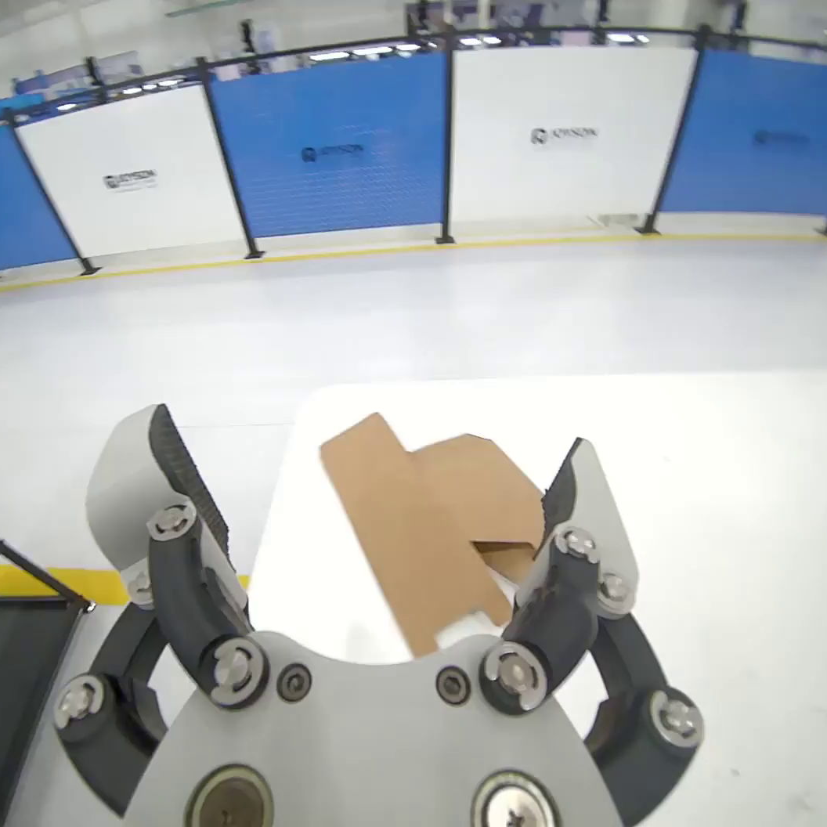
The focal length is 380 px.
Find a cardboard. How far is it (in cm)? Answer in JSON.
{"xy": [431, 572], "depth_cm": 30.5}
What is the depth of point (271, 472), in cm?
125.7
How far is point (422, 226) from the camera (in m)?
2.502
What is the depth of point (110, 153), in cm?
223.8
